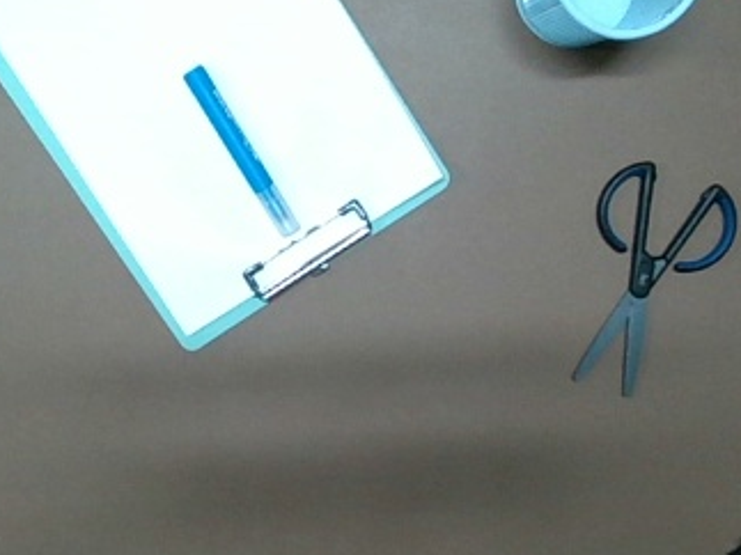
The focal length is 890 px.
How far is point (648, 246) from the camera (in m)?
0.616
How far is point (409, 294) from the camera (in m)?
0.625
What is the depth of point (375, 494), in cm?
64.8
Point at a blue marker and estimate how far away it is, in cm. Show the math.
Location: (196, 79)
Endpoints: (192, 69), (290, 232)
Size in the image = √((290 − 192)² + (232 − 69)²) = 190 px
Actual size ≈ 12.7 cm
Distance = focal length × actual size / size in the image = 890 × 12.7 / 190 = 59.5 cm
